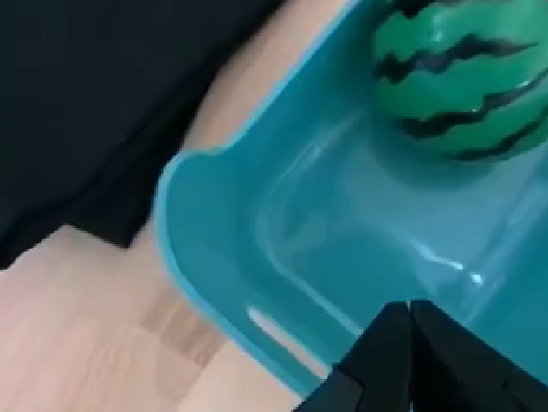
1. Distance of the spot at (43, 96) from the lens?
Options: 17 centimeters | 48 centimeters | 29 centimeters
17 centimeters
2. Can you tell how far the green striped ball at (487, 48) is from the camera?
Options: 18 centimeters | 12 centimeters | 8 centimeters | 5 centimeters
12 centimeters
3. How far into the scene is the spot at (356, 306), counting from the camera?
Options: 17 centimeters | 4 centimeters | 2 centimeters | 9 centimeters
17 centimeters
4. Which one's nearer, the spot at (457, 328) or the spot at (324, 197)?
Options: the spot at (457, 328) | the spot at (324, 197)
the spot at (457, 328)
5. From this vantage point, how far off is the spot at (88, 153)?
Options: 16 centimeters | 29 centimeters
16 centimeters
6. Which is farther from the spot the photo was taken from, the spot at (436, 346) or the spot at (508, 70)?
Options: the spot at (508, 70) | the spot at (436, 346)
the spot at (508, 70)
